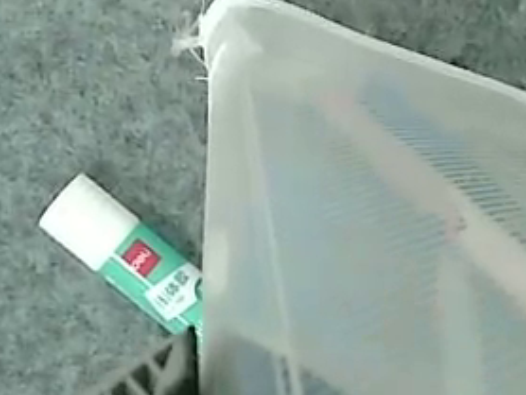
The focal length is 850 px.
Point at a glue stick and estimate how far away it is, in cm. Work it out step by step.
Pixel: (86, 220)
Edge pixels: (110, 284), (152, 231)
Span in the image = sqrt((152 - 110)^2 + (284 - 231)^2) = 68 px
Real span: about 1.9 cm
Distance = focal length * real span / span in the image = 850 * 1.9 / 68 = 23.8 cm
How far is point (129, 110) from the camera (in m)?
0.252
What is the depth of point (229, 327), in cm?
14.4
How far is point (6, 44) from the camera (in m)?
0.246
